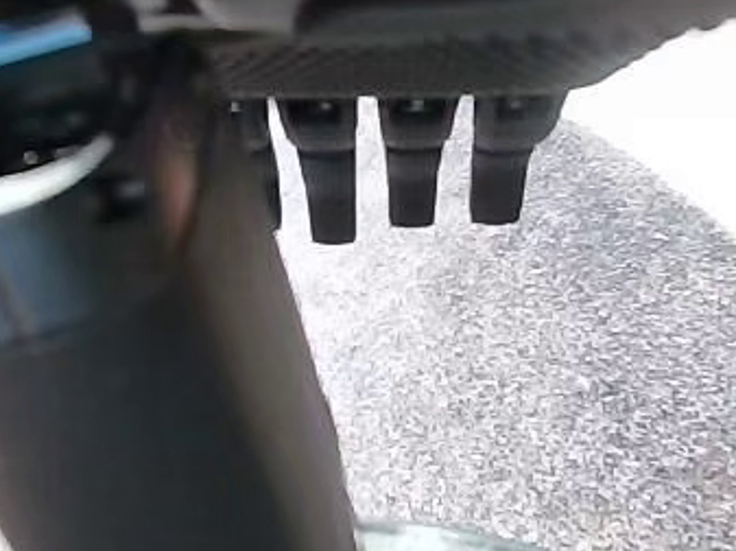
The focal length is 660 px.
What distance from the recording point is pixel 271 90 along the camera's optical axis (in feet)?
0.25

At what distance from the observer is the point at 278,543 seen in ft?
0.23

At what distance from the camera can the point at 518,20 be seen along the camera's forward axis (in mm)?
61

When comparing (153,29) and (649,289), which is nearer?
(153,29)

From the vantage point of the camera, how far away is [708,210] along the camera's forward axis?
1.700ft

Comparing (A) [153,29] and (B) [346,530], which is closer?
(A) [153,29]

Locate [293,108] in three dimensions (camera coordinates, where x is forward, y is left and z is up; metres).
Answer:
(0.114, 0.013, 0.029)

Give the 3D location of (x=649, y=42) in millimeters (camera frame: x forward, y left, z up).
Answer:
(66, -28, 23)

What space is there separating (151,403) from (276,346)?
0.050 ft

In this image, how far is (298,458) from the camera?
70 mm

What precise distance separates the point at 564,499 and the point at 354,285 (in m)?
0.32

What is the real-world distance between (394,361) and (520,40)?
527 millimetres

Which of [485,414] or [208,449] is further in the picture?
[485,414]

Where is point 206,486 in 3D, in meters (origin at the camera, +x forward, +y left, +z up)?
(0.061, 0.015, -0.020)

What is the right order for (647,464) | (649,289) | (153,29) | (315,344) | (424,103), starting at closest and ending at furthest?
1. (153,29)
2. (424,103)
3. (647,464)
4. (649,289)
5. (315,344)

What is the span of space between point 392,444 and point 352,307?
168 millimetres

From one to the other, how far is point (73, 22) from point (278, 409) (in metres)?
0.04

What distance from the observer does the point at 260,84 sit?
0.07 meters

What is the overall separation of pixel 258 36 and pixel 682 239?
1.694 feet

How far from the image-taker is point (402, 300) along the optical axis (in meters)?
0.62

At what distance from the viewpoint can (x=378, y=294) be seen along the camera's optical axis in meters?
0.65

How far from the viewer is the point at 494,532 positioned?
437mm

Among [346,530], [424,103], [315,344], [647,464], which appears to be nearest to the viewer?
[346,530]
